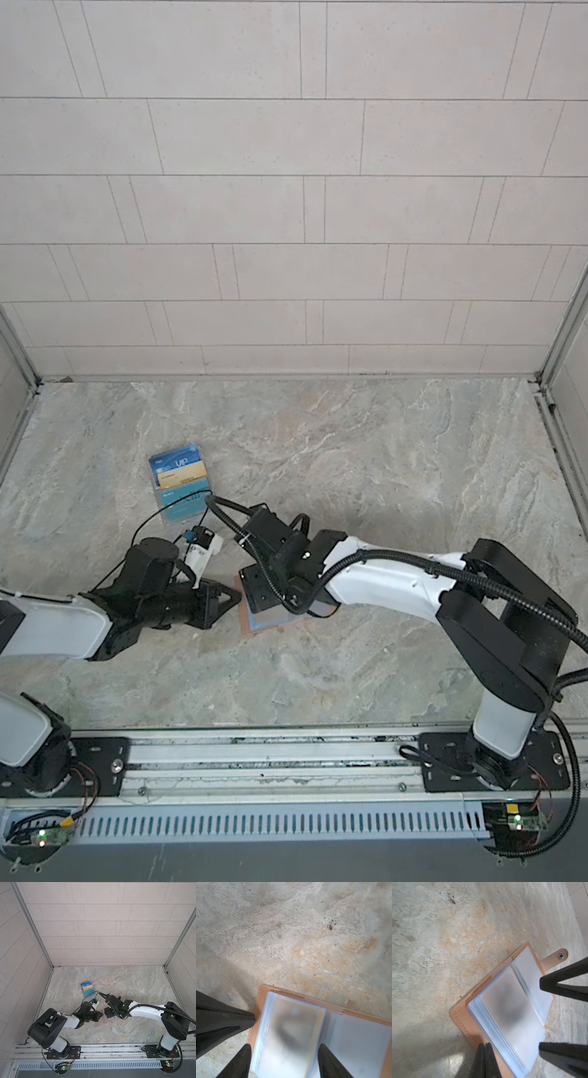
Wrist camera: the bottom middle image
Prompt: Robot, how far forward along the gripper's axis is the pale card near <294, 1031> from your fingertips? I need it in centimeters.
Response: 2.7 cm forward.

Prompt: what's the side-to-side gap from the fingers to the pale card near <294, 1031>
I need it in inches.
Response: It's 0.6 in to the right.

